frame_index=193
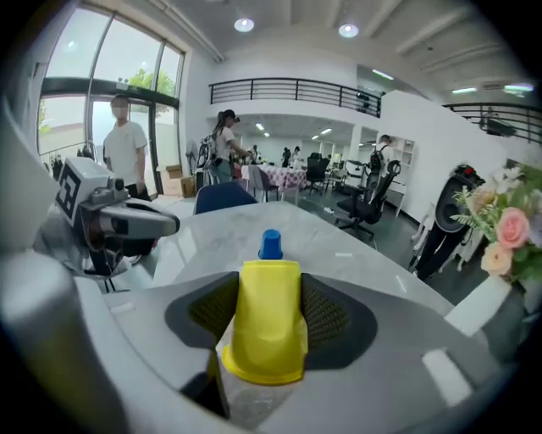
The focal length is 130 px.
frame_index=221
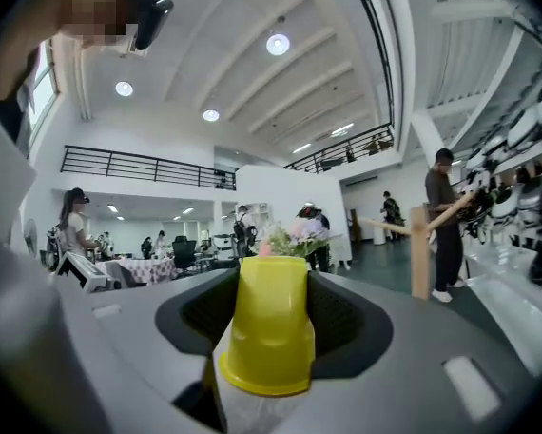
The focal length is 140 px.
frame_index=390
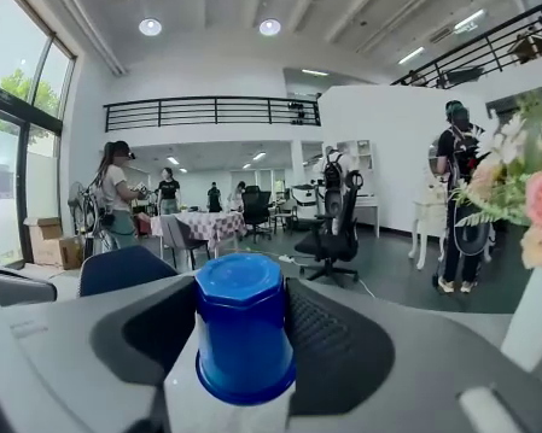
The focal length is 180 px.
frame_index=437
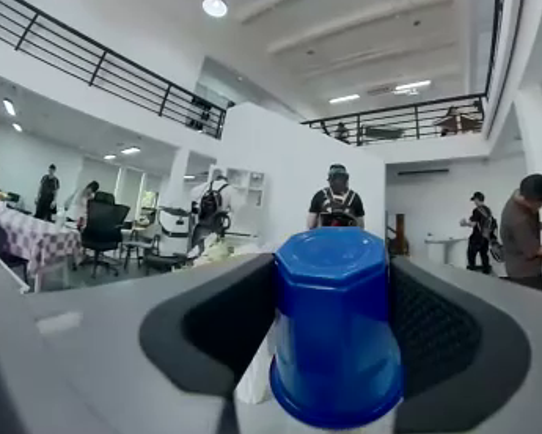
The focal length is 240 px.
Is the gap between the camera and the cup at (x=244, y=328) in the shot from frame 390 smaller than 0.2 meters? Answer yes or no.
yes
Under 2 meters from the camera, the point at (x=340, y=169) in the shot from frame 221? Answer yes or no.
no
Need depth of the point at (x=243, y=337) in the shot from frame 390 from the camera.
As far as I can tell, the point at (x=243, y=337) in the shot from frame 390 is 0.09 meters from the camera.
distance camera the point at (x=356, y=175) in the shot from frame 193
Relative to the camera, the point at (x=356, y=175) in the shot from frame 193 sits at a depth of 3.40 meters.
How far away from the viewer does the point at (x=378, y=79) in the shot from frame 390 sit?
Seen from the camera, the point at (x=378, y=79) in the shot from frame 390 lies at a depth of 5.62 meters.
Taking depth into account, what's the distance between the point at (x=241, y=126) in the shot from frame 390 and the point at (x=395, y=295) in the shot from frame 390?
The real-world distance between the point at (x=241, y=126) in the shot from frame 390 and the point at (x=395, y=295) in the shot from frame 390 is approximately 4.56 meters.
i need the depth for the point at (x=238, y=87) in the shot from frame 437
From where the picture was taken, the point at (x=238, y=87) in the shot from frame 437 is about 6.79 meters away.
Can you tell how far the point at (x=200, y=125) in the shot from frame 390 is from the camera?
The point at (x=200, y=125) in the shot from frame 390 sits 3.99 meters from the camera.
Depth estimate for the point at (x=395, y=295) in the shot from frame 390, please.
The point at (x=395, y=295) in the shot from frame 390 appears at a camera distance of 1.61 meters.
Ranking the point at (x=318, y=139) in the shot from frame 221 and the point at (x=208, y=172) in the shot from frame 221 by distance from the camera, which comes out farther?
For the point at (x=318, y=139) in the shot from frame 221 versus the point at (x=208, y=172) in the shot from frame 221, the deeper object is the point at (x=318, y=139) in the shot from frame 221.
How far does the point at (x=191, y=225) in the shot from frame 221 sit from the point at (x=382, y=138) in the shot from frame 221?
The segment joining the point at (x=382, y=138) in the shot from frame 221 and the point at (x=191, y=225) in the shot from frame 221 has a length of 10.32 meters.
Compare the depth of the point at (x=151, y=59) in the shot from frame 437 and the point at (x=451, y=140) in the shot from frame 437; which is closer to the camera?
Depth-wise, of the point at (x=151, y=59) in the shot from frame 437 and the point at (x=451, y=140) in the shot from frame 437, the nearer is the point at (x=451, y=140) in the shot from frame 437.
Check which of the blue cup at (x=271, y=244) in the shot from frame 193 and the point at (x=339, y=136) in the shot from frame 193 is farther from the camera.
Between the point at (x=339, y=136) in the shot from frame 193 and the blue cup at (x=271, y=244) in the shot from frame 193, the one that lies farther from the camera is the point at (x=339, y=136) in the shot from frame 193.
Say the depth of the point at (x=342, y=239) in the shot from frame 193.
The distance between the lens and the point at (x=342, y=239) in the shot from frame 193 is 0.46 meters.
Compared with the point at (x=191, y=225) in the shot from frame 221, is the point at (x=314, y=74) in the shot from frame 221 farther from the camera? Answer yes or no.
no
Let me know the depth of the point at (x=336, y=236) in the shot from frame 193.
In camera coordinates, the point at (x=336, y=236) in the shot from frame 193 has a depth of 0.48 meters.
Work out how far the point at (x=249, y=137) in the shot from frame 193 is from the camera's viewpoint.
The z-distance from the camera to the point at (x=249, y=137) in the shot from frame 193 is 5.64 meters.
